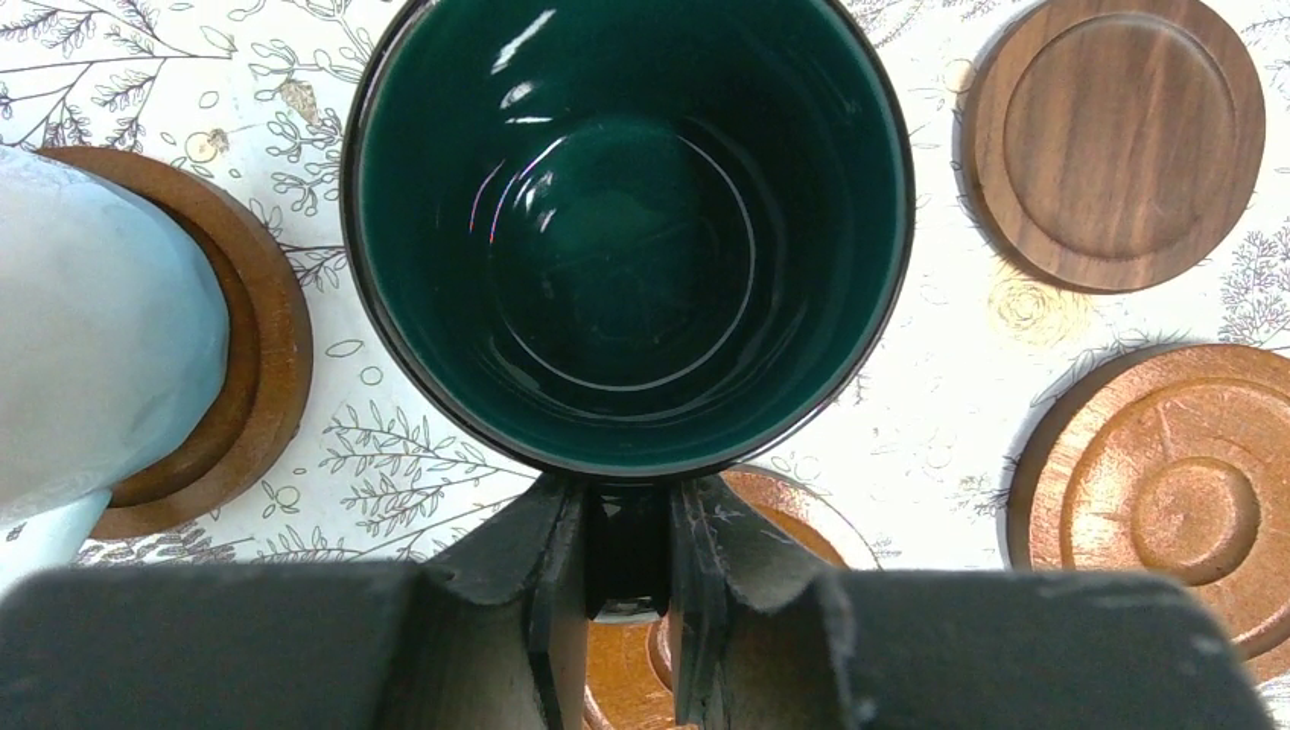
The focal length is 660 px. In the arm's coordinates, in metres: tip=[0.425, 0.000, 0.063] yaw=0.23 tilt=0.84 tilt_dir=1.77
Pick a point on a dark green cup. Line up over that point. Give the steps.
Dark green cup: pixel (629, 174)
Spot straight below the gripper: (638, 454)
Error right in the image ≈ -0.002 m
Error up in the image ≈ 0.061 m
Image right, in the arm's axes = (cos(yaw), sin(yaw)) = (cos(0.23), sin(0.23)) = (0.974, 0.228)
Image up, in the arm's axes = (-sin(yaw), cos(yaw)) = (-0.228, 0.974)
Move = error right × image right + error up × image up = -0.002 × (0.974, 0.228) + 0.061 × (-0.228, 0.974) = (-0.016, 0.059) m
Target = tip + move = (0.425, 0.000) + (-0.016, 0.059) = (0.409, 0.059) m
Length of the move = √((-0.016)² + 0.059²) = 0.061 m
Lined up before moving (within 0.02 m)? 0.061 ≥ 0.02, so no
